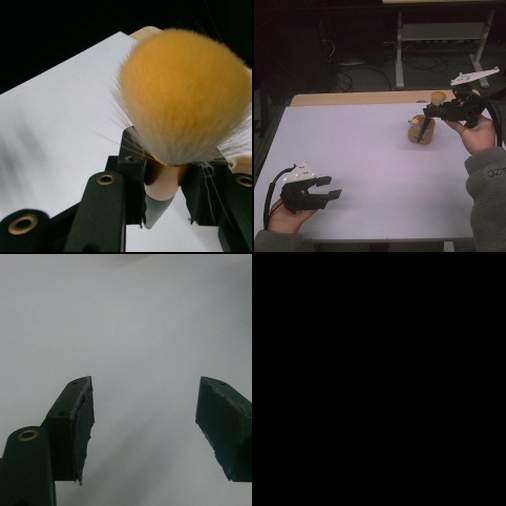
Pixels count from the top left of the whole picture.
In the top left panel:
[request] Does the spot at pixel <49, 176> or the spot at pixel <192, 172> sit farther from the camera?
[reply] spot at pixel <49, 176>
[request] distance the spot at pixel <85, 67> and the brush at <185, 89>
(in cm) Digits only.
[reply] 53.4
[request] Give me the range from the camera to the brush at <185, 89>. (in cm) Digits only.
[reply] 5.3
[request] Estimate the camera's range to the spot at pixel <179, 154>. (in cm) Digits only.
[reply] 6.3
